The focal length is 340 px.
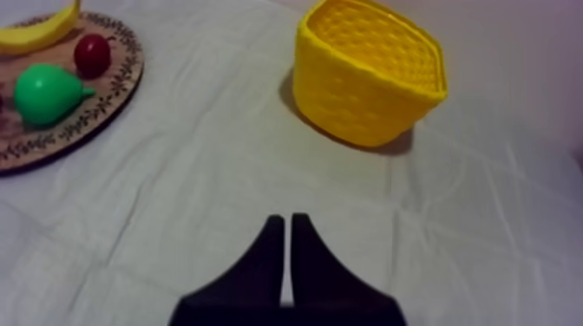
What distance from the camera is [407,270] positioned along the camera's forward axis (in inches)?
11.92

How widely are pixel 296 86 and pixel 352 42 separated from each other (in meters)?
0.169

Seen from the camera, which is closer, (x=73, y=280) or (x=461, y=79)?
(x=73, y=280)

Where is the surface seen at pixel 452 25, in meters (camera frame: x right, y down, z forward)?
(0.278, -0.255, 0.538)

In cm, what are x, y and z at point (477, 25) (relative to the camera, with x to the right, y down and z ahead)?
(32.5, -25.6, 52.3)

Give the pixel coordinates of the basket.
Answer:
[371, 69]

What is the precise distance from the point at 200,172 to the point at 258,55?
0.717 feet

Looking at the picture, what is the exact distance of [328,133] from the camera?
0.392 metres

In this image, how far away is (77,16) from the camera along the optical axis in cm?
35.3

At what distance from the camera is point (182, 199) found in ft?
0.927

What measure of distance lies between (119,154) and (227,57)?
0.211 meters

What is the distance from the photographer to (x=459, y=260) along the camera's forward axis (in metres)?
0.328

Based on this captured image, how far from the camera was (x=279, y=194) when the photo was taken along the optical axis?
1.041 ft

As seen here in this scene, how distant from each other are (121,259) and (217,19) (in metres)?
0.402

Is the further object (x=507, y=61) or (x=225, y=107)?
(x=507, y=61)

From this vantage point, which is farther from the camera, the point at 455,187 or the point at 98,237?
the point at 455,187

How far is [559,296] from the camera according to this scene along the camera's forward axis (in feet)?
1.091

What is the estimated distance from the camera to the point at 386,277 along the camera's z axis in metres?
0.291
